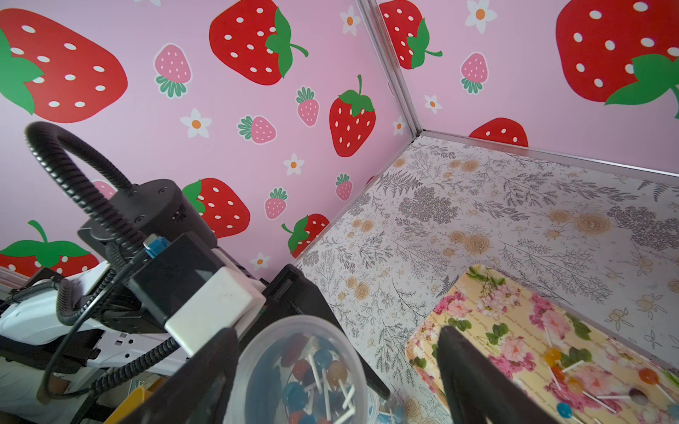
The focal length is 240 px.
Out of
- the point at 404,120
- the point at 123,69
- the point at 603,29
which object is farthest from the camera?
the point at 404,120

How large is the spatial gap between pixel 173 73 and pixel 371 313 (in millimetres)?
650

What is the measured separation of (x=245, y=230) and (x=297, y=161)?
24.8 centimetres

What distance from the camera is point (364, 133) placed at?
785mm

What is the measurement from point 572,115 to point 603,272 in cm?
28.2

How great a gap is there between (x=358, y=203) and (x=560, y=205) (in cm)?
47.9

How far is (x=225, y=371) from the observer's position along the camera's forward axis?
0.086m

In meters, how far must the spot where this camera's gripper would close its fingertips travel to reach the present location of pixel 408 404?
0.403

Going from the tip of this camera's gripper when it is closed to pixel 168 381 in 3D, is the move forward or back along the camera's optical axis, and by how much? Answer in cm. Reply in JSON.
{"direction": "back", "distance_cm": 2.8}

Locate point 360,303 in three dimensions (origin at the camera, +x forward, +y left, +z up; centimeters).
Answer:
(55.0, -5.8, -20.6)

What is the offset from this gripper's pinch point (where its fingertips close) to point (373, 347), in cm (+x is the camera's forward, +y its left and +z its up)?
(37.8, -7.6, -20.8)

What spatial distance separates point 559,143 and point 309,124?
596mm

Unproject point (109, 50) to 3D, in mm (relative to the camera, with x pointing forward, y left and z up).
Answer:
(460, 440, 285)

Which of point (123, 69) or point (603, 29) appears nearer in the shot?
point (603, 29)

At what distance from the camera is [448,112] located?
0.702m

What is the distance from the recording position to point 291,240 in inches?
31.54

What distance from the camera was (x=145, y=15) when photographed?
0.465 m

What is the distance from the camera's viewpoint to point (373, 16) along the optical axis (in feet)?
2.115

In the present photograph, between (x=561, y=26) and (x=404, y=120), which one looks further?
(x=404, y=120)

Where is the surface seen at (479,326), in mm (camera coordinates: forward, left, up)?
(397, -240, -185)

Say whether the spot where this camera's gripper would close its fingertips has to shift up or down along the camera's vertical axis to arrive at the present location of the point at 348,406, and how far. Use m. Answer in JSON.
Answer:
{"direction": "down", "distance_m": 0.028}

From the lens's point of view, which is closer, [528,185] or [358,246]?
[528,185]

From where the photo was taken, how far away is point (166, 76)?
0.511 metres

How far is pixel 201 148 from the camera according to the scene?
1.929 ft

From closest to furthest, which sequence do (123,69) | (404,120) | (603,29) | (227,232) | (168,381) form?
1. (168,381)
2. (603,29)
3. (123,69)
4. (227,232)
5. (404,120)

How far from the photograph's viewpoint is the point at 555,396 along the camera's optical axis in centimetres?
30.8

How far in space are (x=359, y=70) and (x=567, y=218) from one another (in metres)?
0.595
